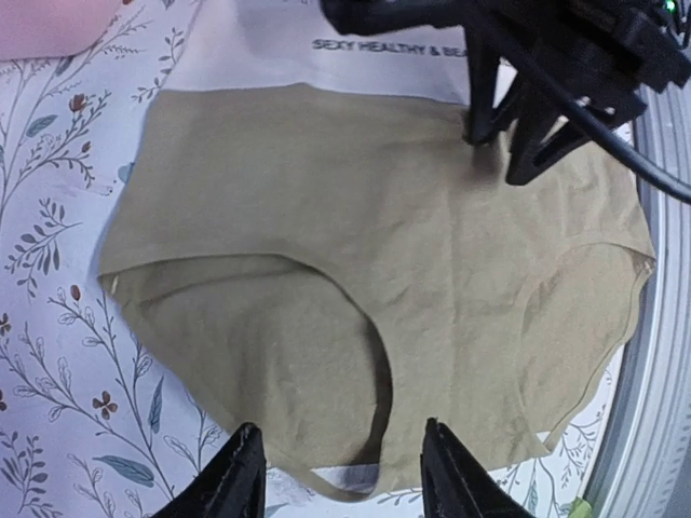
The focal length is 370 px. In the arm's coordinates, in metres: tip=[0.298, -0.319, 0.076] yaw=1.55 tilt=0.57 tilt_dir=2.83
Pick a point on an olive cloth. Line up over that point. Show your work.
Olive cloth: pixel (335, 267)
Going straight down, the gripper lands at: (315, 379)
Gap right in the image ≈ 0.009 m
Gap up in the image ≈ 0.053 m
Image right, in the arm's axes = (cos(yaw), sin(yaw)) = (cos(1.55), sin(1.55)) = (0.021, 1.000)
Image up, in the arm's axes = (-sin(yaw), cos(yaw)) = (-1.000, 0.021)
Move = gap right × image right + gap up × image up = 0.009 × (0.021, 1.000) + 0.053 × (-1.000, 0.021) = (-0.053, 0.010) m
Goal = tip + move = (0.298, -0.319) + (-0.053, 0.010) = (0.245, -0.309) m
Distance to move = √((-0.053)² + 0.010²) = 0.054 m
Already lined up (within 0.02 m)? 0.054 ≥ 0.02, so no
